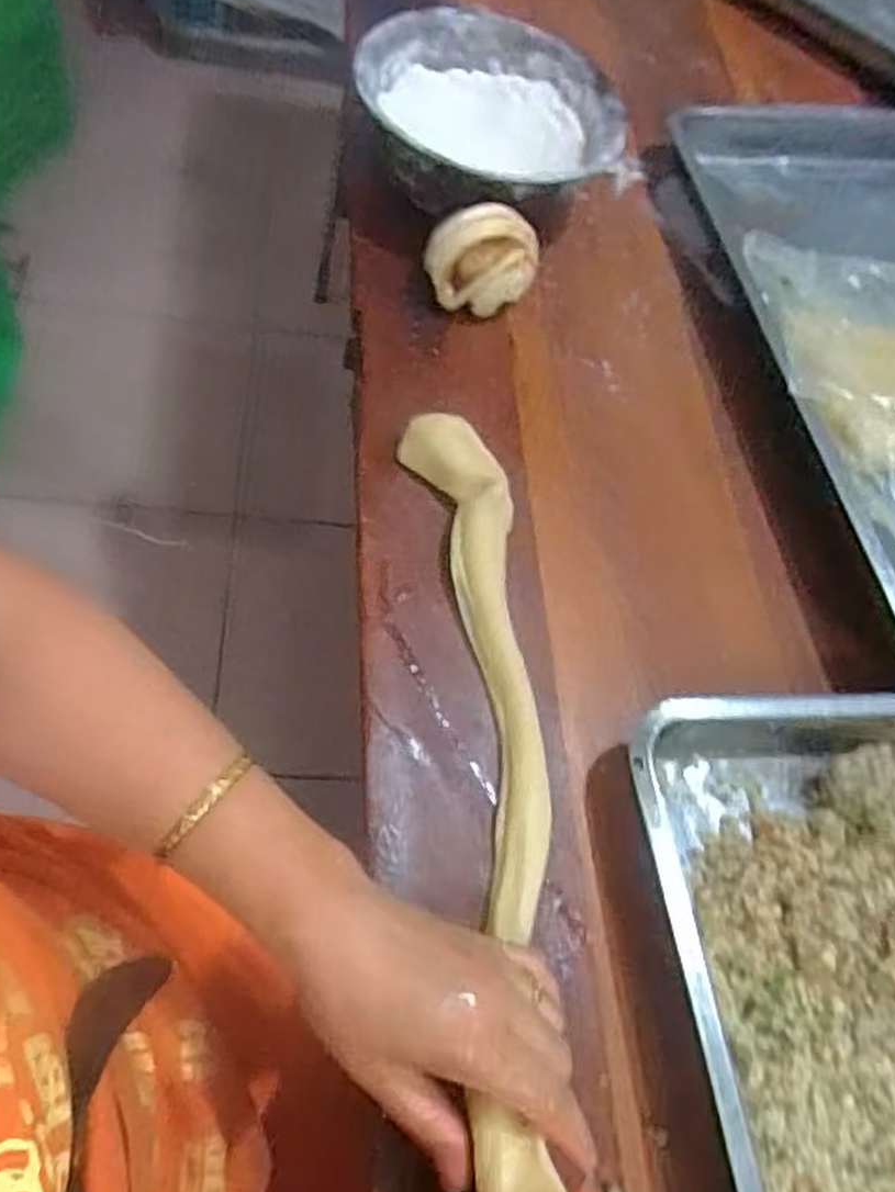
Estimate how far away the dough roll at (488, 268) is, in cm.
67.9
